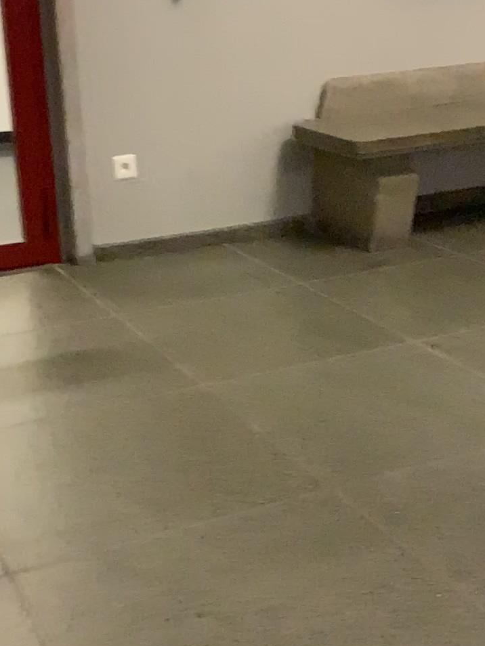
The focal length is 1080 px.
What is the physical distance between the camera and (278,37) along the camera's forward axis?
4.21m

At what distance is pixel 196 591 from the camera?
199 cm

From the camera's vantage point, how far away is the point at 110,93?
3967 mm

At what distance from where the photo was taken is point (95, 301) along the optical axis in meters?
3.68

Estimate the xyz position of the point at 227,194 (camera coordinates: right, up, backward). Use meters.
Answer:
(-0.06, 0.51, -4.31)

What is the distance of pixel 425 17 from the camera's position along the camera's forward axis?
14.7ft

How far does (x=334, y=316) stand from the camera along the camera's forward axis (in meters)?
3.49

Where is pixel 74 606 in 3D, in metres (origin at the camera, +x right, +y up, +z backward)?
(-0.30, -0.52, -1.95)

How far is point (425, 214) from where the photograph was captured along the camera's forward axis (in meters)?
4.59

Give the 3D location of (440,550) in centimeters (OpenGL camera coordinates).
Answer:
(39, -45, -211)

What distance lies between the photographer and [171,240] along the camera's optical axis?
425 centimetres

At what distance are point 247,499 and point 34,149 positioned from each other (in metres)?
1.99

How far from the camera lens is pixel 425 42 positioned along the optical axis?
4.51 metres
